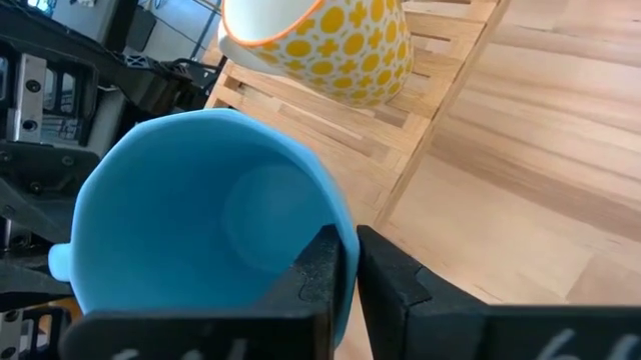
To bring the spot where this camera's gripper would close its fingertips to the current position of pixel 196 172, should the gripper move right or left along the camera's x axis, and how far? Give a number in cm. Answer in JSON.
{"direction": "left", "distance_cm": 6.5}

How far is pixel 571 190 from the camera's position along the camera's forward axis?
29.5cm

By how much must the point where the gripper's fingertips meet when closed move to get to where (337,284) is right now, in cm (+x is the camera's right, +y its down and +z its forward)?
(-0.6, 0.8, -2.6)

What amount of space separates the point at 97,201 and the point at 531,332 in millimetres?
130

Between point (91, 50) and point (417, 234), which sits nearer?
point (417, 234)

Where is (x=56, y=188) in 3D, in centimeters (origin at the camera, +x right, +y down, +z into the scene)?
(-13.9, 0.3, 16.9)

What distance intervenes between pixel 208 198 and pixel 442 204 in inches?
10.97

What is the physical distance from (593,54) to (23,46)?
0.44m

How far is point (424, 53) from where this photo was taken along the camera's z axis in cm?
22.4

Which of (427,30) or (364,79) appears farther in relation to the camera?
(427,30)

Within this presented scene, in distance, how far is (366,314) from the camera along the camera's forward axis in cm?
9.2

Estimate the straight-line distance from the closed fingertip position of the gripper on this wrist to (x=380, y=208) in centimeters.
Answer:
11.5

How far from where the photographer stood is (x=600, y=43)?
1.006 feet

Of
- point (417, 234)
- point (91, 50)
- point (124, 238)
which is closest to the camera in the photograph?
point (124, 238)

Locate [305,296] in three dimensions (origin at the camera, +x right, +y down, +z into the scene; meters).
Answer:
(-0.003, 0.022, 0.062)

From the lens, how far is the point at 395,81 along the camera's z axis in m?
0.21

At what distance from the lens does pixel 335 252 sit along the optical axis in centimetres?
8.4

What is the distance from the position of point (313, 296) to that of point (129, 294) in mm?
98

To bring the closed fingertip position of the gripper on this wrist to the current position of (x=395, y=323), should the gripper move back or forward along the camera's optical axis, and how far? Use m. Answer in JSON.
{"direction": "back", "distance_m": 0.041}

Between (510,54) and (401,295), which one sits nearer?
(401,295)

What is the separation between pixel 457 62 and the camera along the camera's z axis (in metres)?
0.21

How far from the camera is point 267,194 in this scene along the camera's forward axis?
0.16 metres

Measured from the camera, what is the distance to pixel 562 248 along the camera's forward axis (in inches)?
11.46

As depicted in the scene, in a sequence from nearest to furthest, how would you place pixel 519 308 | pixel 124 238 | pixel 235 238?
pixel 519 308, pixel 124 238, pixel 235 238

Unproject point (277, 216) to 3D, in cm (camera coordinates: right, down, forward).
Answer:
(-2.1, 1.7, 16.4)

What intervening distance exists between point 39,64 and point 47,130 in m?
0.04

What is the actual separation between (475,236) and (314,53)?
266 mm
